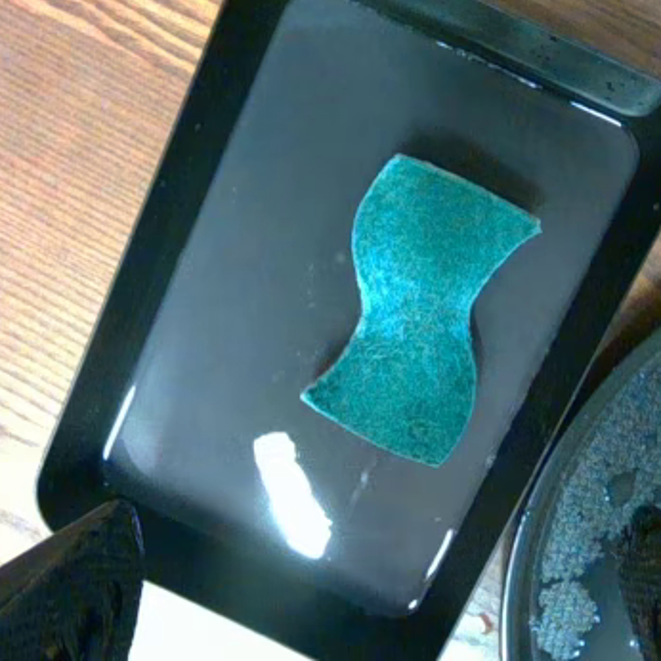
Fingertips: closer than 100 millimetres to the green sponge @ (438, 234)?
no
